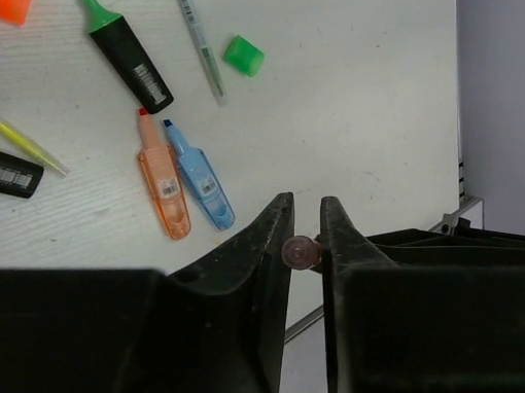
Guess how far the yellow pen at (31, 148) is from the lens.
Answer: The yellow pen at (31, 148) lies at roughly 27.1 centimetres from the camera.
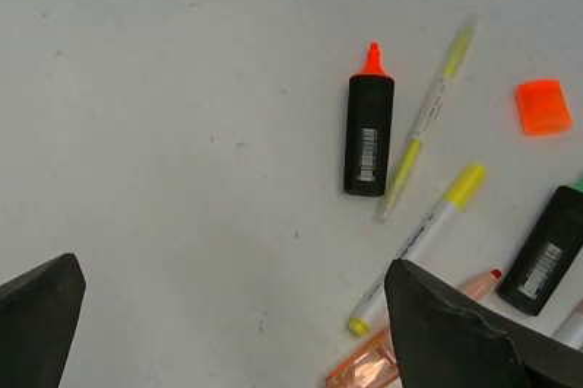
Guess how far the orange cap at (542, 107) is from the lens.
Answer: The orange cap at (542, 107) lies at roughly 33.9 centimetres from the camera.
